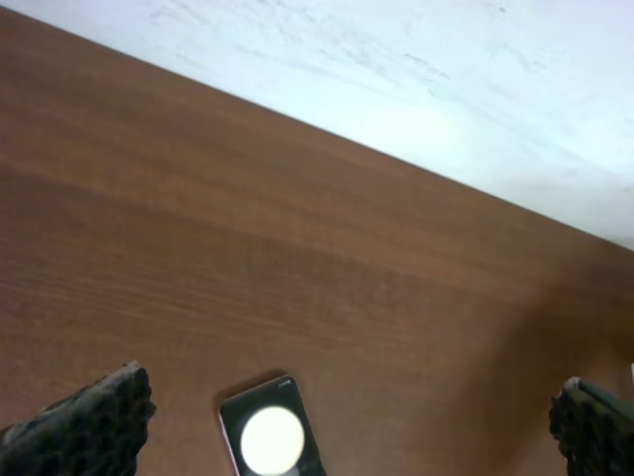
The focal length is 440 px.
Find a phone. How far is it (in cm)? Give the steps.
Position in the image: (262, 417)
Edges: (231, 455), (311, 429)
Size in the image = √((311 - 231)² + (455 - 429)²) = 84 px
True size ≈ 7.2 cm
Depth = focal length × true size / size in the image = 440 × 7.2 / 84 = 37.7 cm
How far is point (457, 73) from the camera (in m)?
0.421
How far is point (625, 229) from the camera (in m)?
0.683
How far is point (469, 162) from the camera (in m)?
0.558
